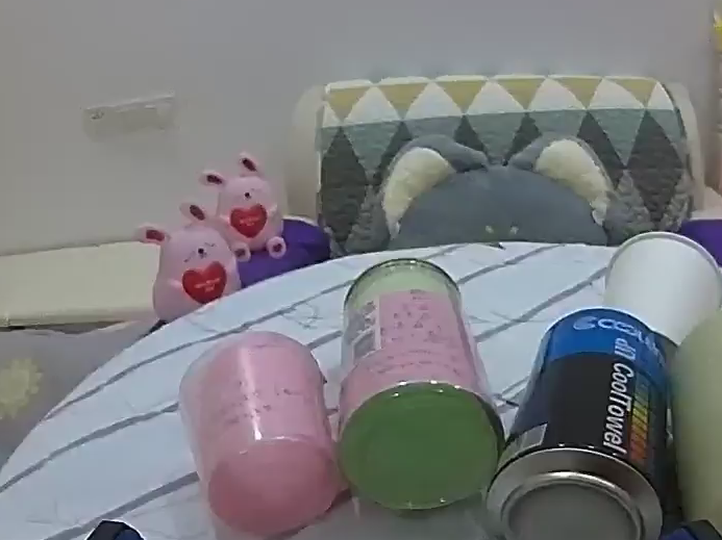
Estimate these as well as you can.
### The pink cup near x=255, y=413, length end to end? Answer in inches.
3.4 in

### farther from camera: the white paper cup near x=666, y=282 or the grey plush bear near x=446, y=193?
the grey plush bear

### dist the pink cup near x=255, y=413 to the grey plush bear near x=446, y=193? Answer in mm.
787 mm

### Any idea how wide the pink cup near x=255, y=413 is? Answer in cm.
5.6 cm

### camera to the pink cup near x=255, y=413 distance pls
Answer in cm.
24.5 cm

